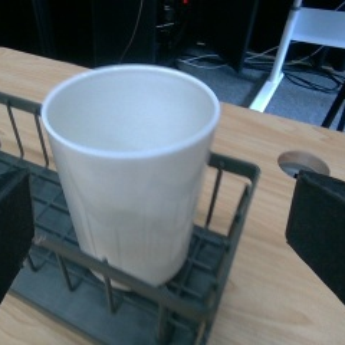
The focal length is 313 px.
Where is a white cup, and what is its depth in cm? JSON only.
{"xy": [134, 166], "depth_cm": 10.5}
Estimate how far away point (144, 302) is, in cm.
19.3
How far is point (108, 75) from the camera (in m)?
0.152
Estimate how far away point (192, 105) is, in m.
0.146
